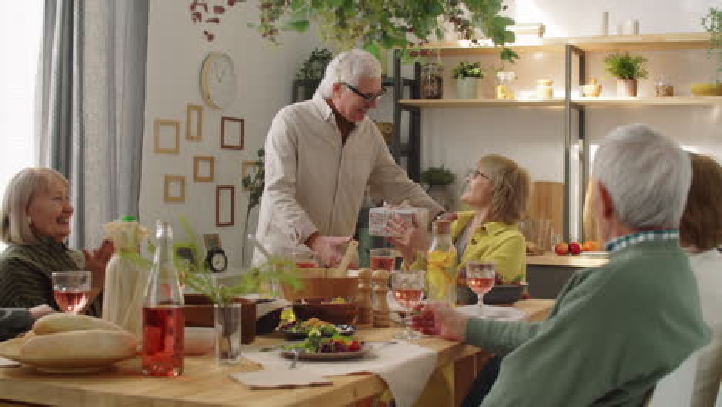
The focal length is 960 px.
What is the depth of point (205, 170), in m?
5.656
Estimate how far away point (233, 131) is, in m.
5.871
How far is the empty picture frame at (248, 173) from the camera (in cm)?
600.8
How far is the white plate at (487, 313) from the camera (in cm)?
265.6
